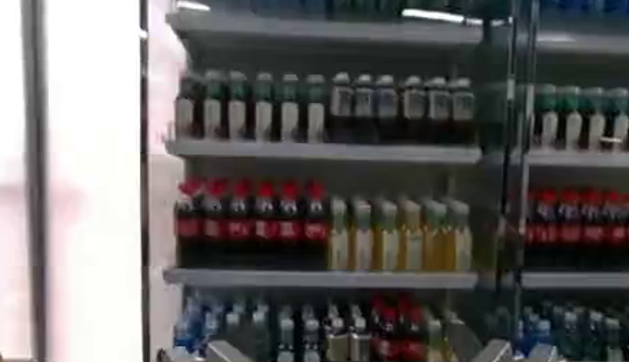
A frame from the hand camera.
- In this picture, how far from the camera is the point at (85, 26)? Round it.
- 6 feet
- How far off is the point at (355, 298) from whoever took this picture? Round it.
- 5 feet
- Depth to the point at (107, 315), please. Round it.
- 6 feet
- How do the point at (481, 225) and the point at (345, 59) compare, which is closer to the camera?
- The point at (481, 225)
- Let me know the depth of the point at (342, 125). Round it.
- 4 feet
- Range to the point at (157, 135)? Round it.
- 4 feet
